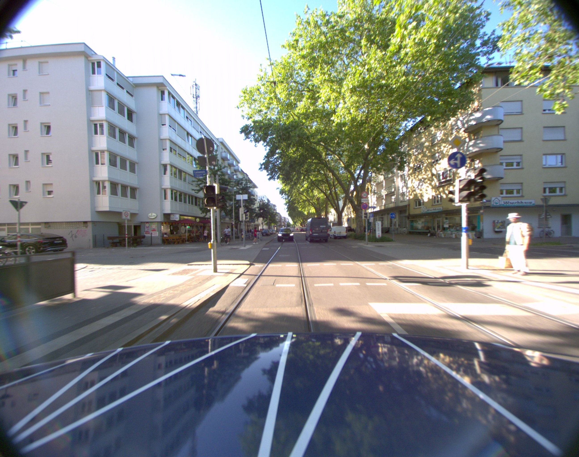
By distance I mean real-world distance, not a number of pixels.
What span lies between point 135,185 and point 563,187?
43.1 metres

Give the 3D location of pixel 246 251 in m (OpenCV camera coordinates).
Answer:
(-3.36, 1.54, 15.42)

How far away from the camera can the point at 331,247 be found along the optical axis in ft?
55.0

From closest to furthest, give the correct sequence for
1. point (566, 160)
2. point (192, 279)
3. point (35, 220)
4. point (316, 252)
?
point (192, 279)
point (316, 252)
point (35, 220)
point (566, 160)

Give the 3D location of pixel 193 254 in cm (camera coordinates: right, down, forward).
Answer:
(-662, 164, 1391)

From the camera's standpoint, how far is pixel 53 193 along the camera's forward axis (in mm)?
19070

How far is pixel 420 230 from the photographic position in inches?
1175

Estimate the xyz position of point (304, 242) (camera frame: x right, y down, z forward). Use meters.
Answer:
(1.65, 1.33, 23.94)

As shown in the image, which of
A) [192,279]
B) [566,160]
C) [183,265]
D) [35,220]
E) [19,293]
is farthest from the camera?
[566,160]

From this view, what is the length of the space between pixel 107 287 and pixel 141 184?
19898 mm

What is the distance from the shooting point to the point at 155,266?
9635 mm

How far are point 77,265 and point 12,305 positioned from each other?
387 inches

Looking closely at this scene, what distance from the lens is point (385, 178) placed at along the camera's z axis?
132ft

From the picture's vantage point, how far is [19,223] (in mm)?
17968

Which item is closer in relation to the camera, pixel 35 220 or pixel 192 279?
pixel 192 279

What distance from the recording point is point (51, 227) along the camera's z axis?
59.7ft

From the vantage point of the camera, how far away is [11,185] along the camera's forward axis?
1793 cm

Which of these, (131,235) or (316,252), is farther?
(131,235)

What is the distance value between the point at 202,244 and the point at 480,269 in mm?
23069

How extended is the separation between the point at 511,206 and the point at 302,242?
2038cm

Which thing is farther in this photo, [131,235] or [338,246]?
[131,235]

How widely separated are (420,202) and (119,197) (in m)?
39.5

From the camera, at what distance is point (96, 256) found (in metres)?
13.7
